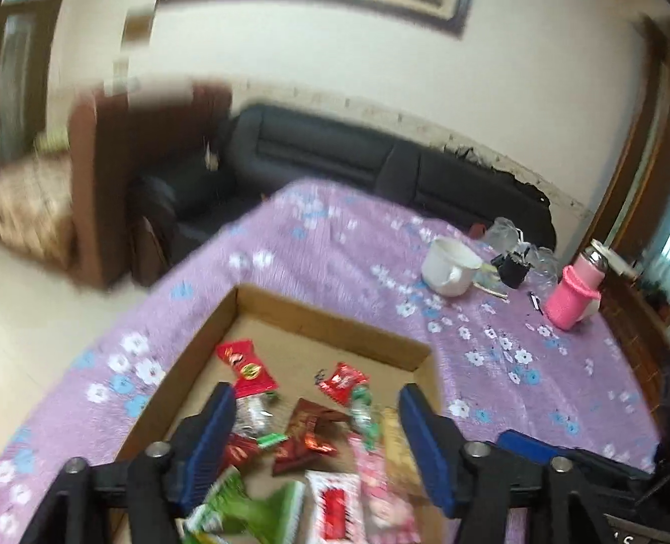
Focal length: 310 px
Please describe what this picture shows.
A gripper is positioned over an open cardboard box of colourfully wrapped snacks on a cloth-covered table, with a mug, a pink bottle and a sofa beyond it.
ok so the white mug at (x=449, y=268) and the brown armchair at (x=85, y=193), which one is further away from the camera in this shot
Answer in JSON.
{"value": "brown armchair"}
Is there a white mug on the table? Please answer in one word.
Yes
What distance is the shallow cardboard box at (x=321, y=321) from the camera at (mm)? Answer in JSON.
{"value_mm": 291}
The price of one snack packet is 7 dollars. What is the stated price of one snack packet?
7 dollars
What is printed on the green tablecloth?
The tablecloth is purple rather than green, and it is printed with white and blue flowers.
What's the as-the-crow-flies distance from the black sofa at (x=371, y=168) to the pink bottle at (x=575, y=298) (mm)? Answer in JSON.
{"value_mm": 1134}
